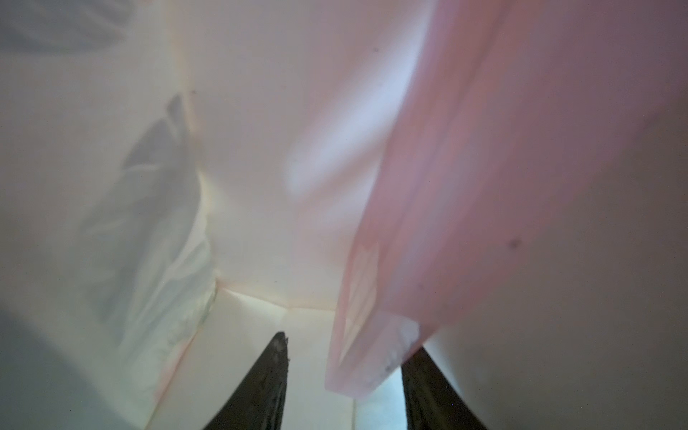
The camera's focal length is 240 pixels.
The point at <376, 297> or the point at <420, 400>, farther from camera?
point at <376, 297>
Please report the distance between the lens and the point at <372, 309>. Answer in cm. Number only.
13.4
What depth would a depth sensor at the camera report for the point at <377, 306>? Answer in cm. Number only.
12.8
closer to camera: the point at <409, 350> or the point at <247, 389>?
point at <247, 389>
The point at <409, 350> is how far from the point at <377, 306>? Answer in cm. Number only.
2.4
